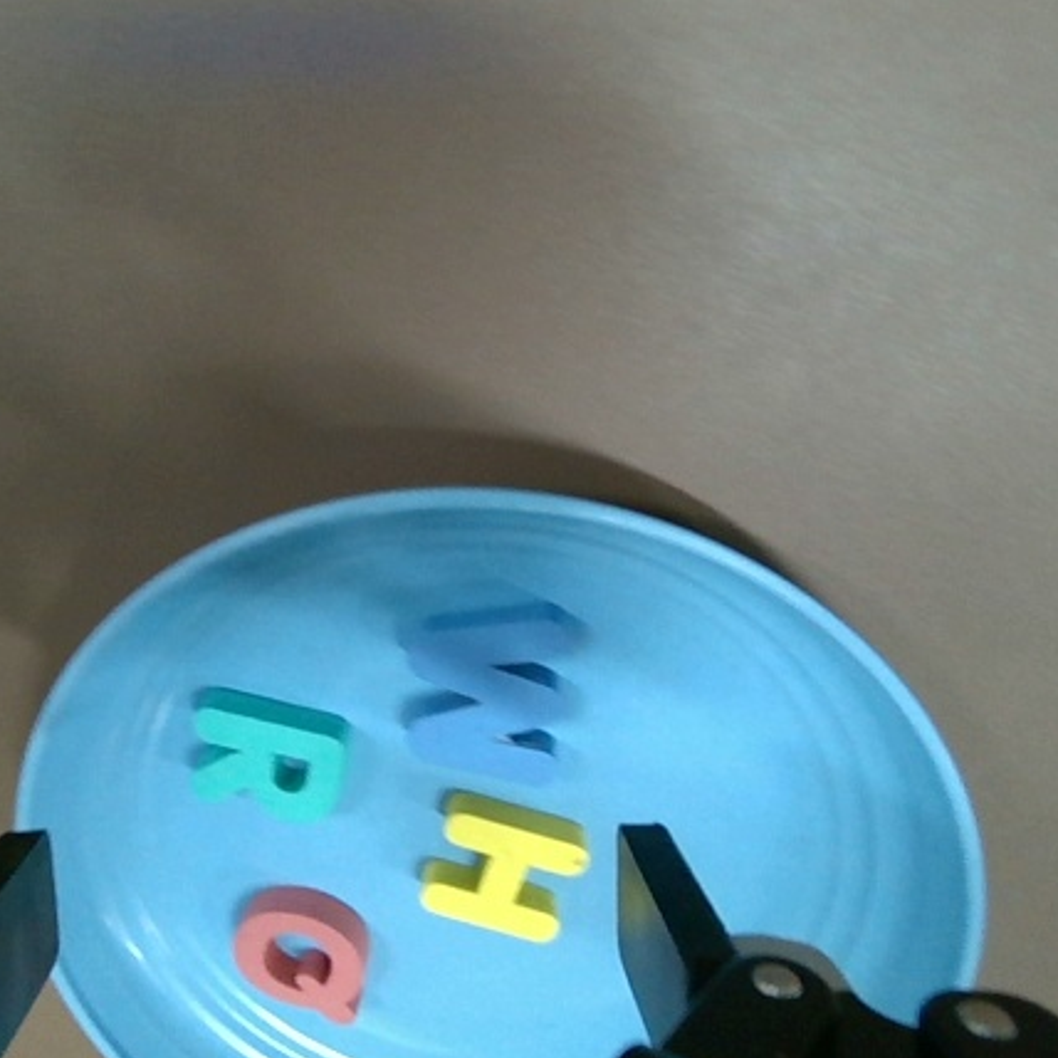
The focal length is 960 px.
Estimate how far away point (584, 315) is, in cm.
17.7
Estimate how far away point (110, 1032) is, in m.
0.225
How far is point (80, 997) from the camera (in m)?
0.221
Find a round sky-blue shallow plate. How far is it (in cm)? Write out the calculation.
Pixel: (792, 735)
Edges: (21, 784), (962, 784)
Apparent size = 962 - 21 = 941 px
True size ≈ 18.5 cm
Depth = focal length * true size / apparent size = 960 * 18.5 / 941 = 18.9 cm
